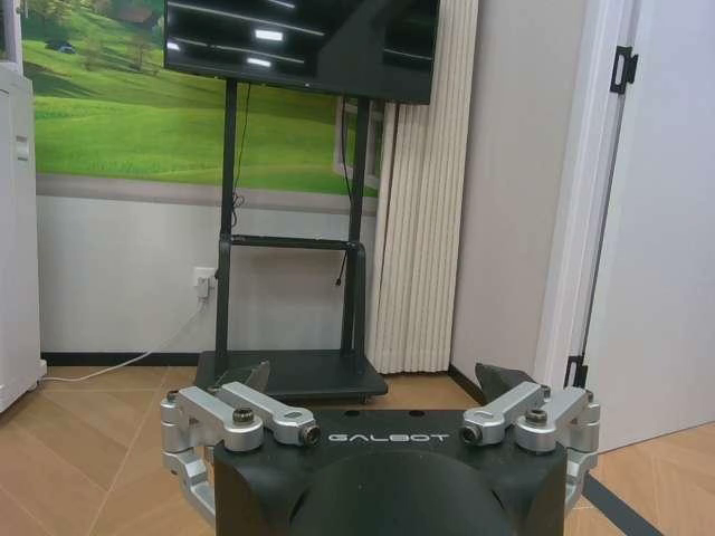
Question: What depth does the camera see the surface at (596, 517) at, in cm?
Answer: About 116.3 cm from the camera.

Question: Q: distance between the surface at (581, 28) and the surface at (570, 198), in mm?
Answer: Straight line: 505 mm.

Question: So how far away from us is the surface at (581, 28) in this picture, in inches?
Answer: 50.5 in, roughly.

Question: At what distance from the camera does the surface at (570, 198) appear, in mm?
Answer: About 1286 mm.

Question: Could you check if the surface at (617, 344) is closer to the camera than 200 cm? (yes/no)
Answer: yes

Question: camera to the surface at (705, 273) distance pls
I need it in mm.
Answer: Approximately 1504 mm.

